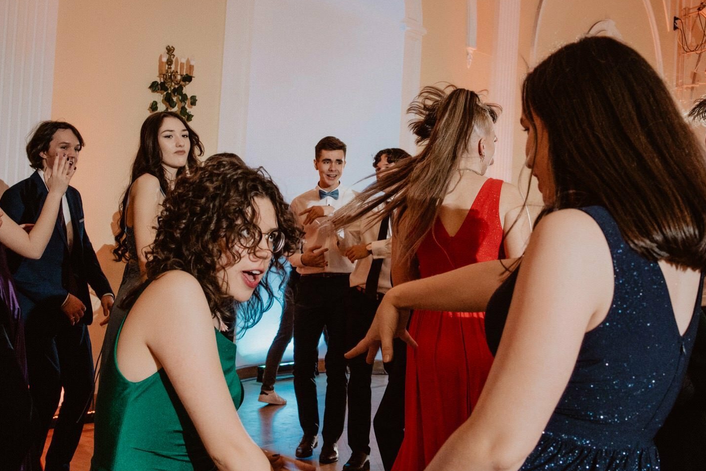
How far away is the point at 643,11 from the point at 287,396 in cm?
739

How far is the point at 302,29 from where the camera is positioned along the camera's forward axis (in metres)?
6.53

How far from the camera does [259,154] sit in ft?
20.7

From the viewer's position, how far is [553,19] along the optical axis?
7876 mm

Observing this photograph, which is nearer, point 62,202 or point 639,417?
point 639,417

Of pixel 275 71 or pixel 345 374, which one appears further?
pixel 275 71

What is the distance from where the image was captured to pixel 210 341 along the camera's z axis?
121 centimetres

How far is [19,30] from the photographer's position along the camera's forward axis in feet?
13.2

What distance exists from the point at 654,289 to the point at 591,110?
0.27 metres

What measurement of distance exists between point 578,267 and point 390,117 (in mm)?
6343

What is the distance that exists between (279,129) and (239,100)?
135 cm

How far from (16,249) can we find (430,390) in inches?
64.9

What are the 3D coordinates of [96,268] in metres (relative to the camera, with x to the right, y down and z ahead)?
(-1.17, 0.15, 3.29)

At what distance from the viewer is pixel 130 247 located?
2932mm

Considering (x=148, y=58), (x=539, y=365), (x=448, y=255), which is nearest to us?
(x=539, y=365)

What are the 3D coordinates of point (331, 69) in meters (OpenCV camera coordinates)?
(-0.21, -1.62, 6.87)

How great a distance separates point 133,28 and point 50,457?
2.71m

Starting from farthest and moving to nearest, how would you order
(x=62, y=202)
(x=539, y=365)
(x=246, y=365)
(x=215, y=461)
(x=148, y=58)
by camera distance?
1. (x=246, y=365)
2. (x=148, y=58)
3. (x=62, y=202)
4. (x=215, y=461)
5. (x=539, y=365)

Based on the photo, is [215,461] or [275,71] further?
[275,71]

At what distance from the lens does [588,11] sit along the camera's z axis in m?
8.45

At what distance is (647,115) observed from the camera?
0.97m

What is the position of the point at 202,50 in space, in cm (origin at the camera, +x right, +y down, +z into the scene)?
(-103, -127, 490)

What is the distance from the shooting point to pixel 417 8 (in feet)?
21.1
